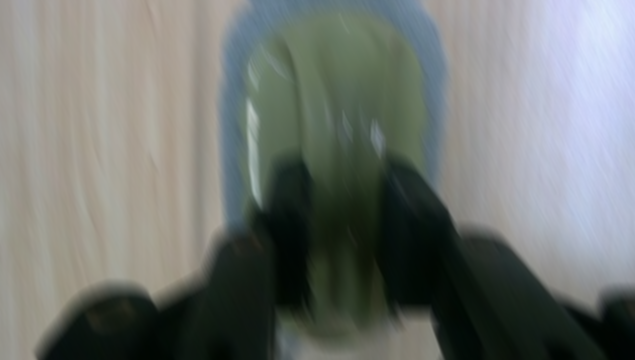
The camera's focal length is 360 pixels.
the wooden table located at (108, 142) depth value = 241 millimeters
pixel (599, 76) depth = 148 millimeters
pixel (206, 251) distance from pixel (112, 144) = 100 millimeters
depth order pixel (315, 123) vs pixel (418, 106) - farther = pixel (418, 106)
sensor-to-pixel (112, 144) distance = 240 millimeters
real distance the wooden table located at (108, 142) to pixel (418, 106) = 213 millimeters
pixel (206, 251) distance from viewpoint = 225 millimeters
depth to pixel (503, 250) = 71 millimeters
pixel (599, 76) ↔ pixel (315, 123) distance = 130 millimeters
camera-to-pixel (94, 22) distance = 233 millimeters
